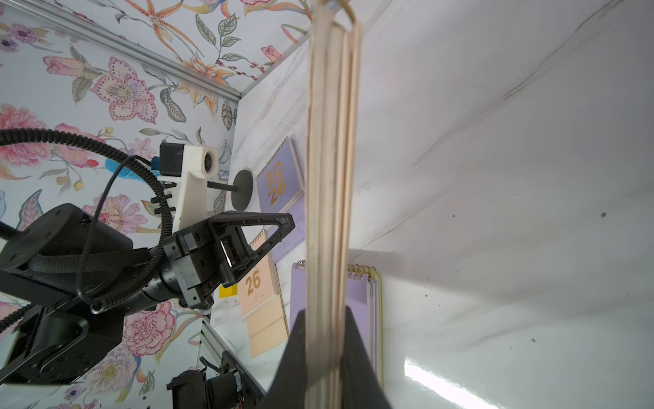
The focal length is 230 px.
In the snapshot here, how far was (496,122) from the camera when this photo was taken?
0.232m

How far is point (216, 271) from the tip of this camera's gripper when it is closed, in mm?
160

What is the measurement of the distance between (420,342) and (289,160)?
1.243 feet

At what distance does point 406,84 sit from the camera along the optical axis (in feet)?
1.042

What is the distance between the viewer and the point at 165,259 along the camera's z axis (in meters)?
0.217

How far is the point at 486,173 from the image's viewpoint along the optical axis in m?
0.232

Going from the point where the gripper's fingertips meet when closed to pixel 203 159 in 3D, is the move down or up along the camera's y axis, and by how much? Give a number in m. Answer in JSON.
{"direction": "up", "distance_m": 0.085}

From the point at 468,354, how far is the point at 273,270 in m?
0.361

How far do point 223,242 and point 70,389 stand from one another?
75.6cm

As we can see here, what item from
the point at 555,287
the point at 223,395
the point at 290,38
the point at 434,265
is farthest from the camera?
the point at 290,38

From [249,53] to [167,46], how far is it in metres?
0.228

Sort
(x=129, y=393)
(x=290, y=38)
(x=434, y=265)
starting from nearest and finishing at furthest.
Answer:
(x=434, y=265), (x=290, y=38), (x=129, y=393)

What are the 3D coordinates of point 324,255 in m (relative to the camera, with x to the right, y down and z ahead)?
(0.001, 0.015, 0.063)

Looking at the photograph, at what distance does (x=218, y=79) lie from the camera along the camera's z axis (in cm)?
76.1

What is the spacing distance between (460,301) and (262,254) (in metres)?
0.208

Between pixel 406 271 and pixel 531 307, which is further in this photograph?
pixel 406 271

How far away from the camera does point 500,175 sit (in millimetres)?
223

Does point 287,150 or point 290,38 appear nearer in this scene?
point 287,150

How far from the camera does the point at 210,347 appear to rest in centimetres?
68.5

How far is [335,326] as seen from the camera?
2.64 inches

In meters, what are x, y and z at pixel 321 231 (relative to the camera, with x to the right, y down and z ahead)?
(0.000, 0.009, 0.063)

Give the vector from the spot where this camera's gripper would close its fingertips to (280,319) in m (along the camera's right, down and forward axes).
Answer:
(-0.077, 0.172, 0.352)

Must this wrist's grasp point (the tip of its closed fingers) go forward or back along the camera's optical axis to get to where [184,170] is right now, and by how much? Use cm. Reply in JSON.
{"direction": "forward", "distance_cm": 12.5}

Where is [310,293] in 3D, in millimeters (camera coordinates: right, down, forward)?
(-3, 26, 66)

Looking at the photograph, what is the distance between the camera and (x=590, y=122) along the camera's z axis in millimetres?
184

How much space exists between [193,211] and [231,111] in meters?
0.738
